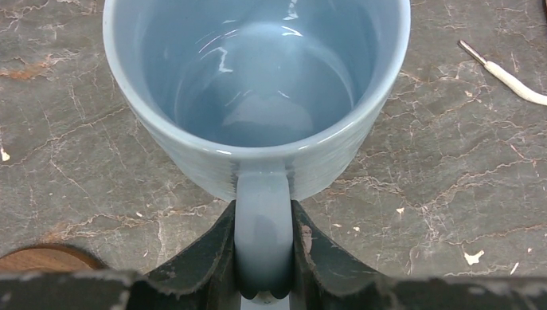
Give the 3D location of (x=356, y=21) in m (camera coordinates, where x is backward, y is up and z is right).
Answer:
(-0.130, 0.050, 0.031)

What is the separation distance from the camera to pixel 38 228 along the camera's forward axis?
0.610 ft

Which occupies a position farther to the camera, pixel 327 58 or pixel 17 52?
pixel 17 52

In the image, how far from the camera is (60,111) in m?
0.196

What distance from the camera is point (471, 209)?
0.617 feet

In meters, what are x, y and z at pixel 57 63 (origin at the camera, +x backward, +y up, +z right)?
(-0.201, 0.054, -0.127)

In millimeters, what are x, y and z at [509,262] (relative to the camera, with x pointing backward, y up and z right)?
(-184, -58, 127)

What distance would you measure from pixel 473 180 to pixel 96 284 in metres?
0.203

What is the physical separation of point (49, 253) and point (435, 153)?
0.706ft

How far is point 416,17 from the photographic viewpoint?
0.674ft

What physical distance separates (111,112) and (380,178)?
0.513ft

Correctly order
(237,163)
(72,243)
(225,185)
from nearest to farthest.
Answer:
(237,163) < (225,185) < (72,243)

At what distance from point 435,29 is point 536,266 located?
0.143 metres

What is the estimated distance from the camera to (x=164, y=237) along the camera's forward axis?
0.185 meters

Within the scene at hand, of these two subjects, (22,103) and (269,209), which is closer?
(269,209)

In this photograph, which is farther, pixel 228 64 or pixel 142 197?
pixel 142 197

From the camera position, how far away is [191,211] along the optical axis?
18.8 cm

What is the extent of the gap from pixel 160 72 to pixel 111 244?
0.106m

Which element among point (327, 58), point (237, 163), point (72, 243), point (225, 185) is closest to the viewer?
point (237, 163)

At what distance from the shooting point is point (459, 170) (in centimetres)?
19.1

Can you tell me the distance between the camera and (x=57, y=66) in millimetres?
200

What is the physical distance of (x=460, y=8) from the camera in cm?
20.6
